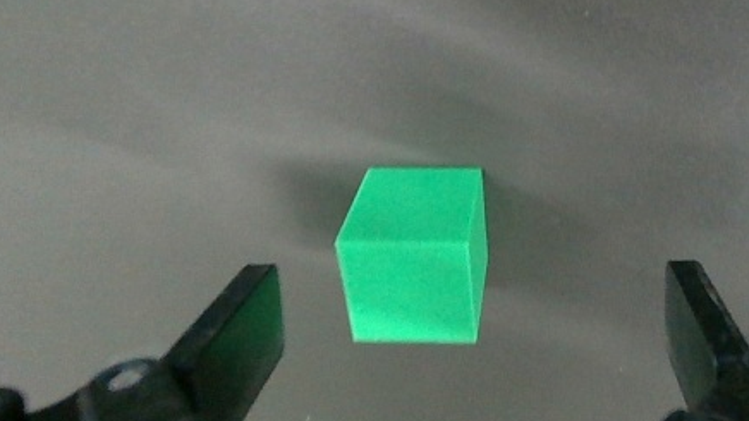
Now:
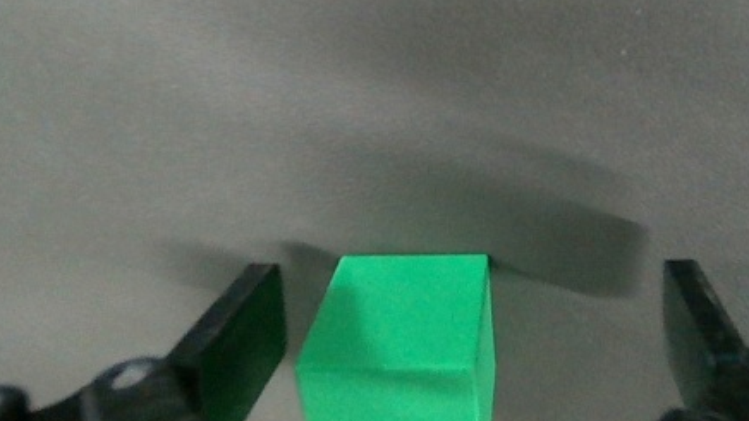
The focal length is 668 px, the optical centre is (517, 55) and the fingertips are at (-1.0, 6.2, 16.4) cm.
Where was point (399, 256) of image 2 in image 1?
[413, 169]
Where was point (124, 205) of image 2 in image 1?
[187, 110]
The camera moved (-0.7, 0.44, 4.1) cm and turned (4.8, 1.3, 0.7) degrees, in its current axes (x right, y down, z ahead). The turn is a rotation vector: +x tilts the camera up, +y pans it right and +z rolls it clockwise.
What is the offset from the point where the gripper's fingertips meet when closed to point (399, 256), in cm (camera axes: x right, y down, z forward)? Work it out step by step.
Match in image 1: (413, 169)
Lens distortion: small
Corrected for the turn = (413, 169) rotated by (-4.8, -1.3, -0.7) degrees = (397, 230)
Disparity in y = 230 - 256 = -26 px
Pixels from centre = 230 - 55 = 175 px
Depth = (focal length * move down - pixels from centre * move ahead) / disparity = (668 * 0.44 - 175 * 4.1) / (-26) = (293.92 - 717.5) / (-26) = -423.58 / (-26) = 16.3 cm
Right of the camera = (x - centre x) * depth / focal length = (399 - 517) * 16.3 / 668 = -2.9 cm
Down from the camera = (y - centre y) * depth / focal length = (256 - 55) * 16.3 / 668 = 4.9 cm
Offset = (right, down, depth) - fingertips = (-2.9, 4.9, 16.3) - (-1.0, 6.2, 16.4) = (-1.9, -1.3, -0.1) cm
Between the fingers? maybe
